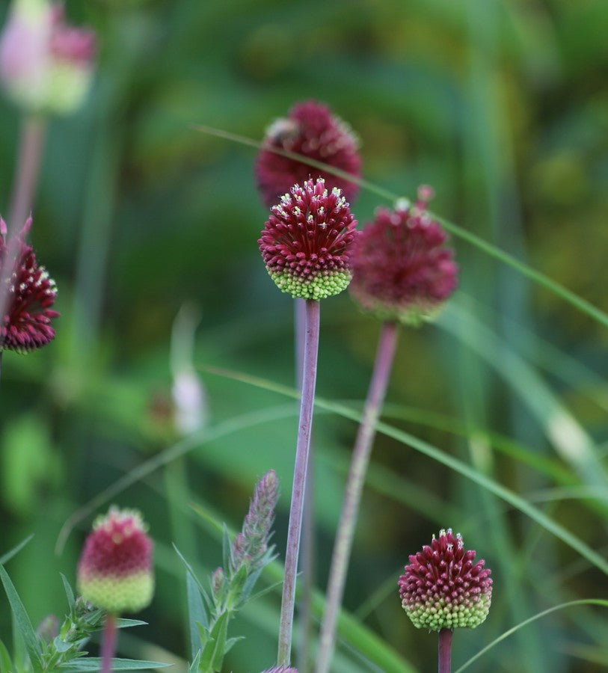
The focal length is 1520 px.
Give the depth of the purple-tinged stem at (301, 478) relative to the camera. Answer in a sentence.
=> The purple-tinged stem at (301, 478) has a depth from the camera of 404 millimetres.
